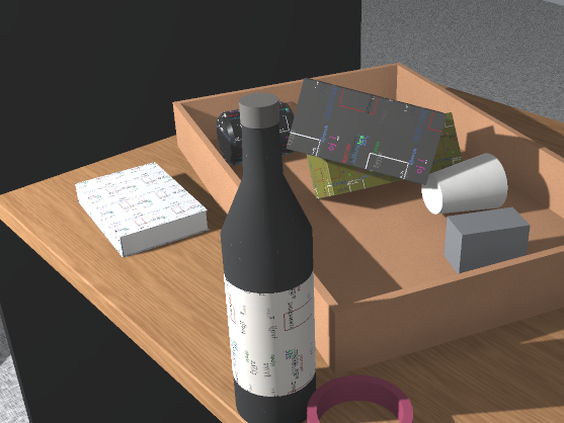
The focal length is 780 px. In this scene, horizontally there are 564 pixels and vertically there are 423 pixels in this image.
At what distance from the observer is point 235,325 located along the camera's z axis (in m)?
0.66

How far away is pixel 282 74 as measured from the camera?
1.48 metres

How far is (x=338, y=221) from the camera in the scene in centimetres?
101.4

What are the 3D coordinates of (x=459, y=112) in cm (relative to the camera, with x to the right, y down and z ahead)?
(26.7, -14.9, 117.5)

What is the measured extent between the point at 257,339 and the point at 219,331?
0.18m

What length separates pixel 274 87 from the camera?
1257mm

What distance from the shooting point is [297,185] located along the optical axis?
3.629ft

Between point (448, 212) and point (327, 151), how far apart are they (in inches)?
6.81

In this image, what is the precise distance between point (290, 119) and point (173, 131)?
295 millimetres

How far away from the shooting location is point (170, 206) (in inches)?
39.75

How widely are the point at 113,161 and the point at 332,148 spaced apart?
0.41m

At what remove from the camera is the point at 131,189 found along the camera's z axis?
1.06 meters

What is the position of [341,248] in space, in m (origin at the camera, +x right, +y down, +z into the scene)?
(0.073, 0.045, 0.956)

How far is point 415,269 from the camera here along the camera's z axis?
909 mm

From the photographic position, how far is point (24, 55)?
1139 millimetres

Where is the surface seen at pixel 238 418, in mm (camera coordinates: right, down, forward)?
(-40, 191, 716)
